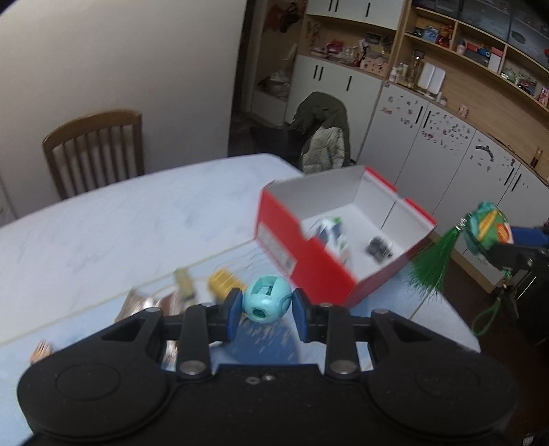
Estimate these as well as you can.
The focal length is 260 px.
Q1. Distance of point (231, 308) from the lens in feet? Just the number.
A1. 0.4

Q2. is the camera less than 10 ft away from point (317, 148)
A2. Yes.

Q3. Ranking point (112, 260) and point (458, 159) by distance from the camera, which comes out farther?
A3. point (458, 159)

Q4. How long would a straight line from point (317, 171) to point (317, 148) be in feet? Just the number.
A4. 0.5

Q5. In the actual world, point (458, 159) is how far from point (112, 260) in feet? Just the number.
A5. 6.5

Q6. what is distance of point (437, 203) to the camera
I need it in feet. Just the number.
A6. 5.4

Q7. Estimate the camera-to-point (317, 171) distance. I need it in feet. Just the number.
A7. 4.8

